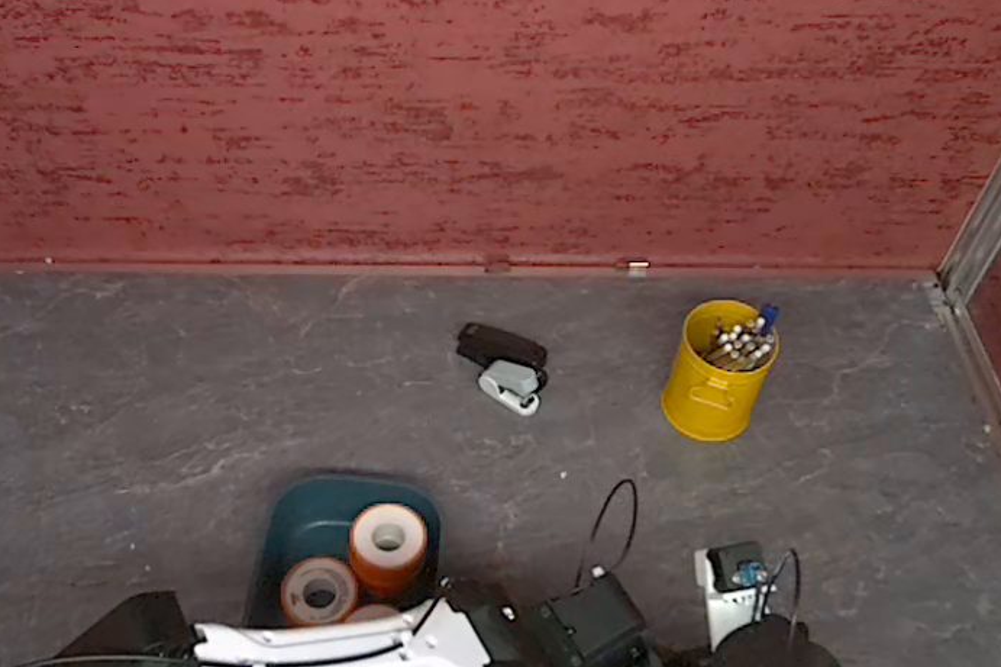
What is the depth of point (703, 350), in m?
1.008
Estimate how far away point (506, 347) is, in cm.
112.5
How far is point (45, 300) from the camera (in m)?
1.203
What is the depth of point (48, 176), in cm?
117.0
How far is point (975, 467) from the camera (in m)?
1.078
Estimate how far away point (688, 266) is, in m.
1.270
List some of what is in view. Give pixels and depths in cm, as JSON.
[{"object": "black white stapler", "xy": [513, 376], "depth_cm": 109.3}, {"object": "yellow pen cup", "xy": [726, 350], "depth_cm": 94.4}]
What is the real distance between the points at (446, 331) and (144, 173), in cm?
38.1
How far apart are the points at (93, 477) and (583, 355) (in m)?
0.532
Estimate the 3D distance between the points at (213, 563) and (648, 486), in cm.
43.5
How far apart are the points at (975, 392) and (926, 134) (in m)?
0.291
